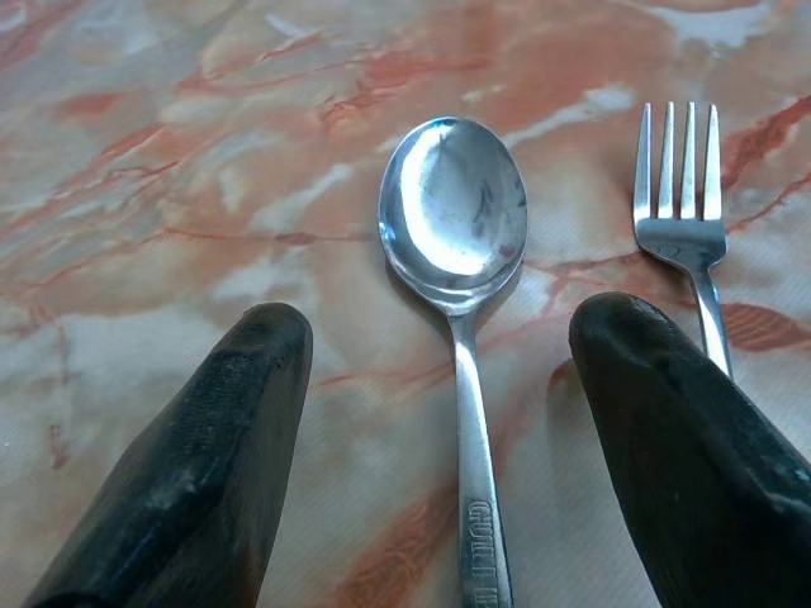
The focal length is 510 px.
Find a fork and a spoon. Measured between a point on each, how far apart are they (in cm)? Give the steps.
Fork: at (686, 237), depth ≈ 14.1 cm
Spoon: at (451, 205), depth ≈ 13.9 cm
Offset in the image plane ≈ 6.6 cm
Depth offset = 14.1 - 13.9 = 0.2 cm
Straight-line distance = √(offset in the image plane² + depth offset²) = √(6.6² + 0.2²) = 6.6 cm
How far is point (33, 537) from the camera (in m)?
0.12
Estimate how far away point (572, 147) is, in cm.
17.0
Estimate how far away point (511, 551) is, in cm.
10.3
